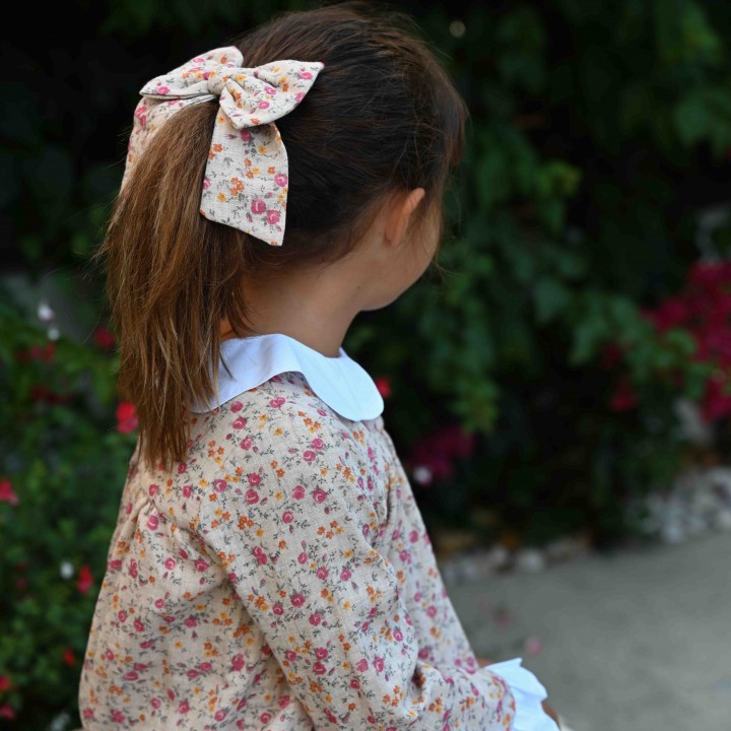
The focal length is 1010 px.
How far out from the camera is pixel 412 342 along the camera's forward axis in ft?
9.11

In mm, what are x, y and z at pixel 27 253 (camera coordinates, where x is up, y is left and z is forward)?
(293, 881, 2641)

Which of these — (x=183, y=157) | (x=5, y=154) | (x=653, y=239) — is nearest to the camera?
(x=183, y=157)

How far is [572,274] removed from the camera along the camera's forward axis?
274 centimetres

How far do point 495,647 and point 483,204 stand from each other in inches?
45.5

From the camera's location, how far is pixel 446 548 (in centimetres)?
323

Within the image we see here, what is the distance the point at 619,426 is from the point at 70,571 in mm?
1904

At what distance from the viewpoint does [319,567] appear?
108cm

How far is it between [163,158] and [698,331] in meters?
2.37

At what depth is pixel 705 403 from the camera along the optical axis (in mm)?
3281

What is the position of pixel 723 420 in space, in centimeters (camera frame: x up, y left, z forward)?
(-21, -134, 380)

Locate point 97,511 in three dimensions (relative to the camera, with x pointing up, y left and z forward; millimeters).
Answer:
(-290, 533, 2014)

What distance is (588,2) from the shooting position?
101 inches

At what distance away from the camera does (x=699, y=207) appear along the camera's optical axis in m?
3.59

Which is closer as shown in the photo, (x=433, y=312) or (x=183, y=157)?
(x=183, y=157)

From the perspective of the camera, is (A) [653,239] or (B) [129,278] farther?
(A) [653,239]

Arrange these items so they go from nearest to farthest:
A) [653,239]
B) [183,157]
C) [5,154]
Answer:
[183,157], [5,154], [653,239]

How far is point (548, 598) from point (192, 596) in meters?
2.01

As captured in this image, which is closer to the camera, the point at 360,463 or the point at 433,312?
the point at 360,463

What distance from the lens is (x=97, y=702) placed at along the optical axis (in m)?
1.32

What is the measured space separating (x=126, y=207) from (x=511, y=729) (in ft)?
2.62

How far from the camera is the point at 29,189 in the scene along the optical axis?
100 inches

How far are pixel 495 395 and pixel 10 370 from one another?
1.23 m
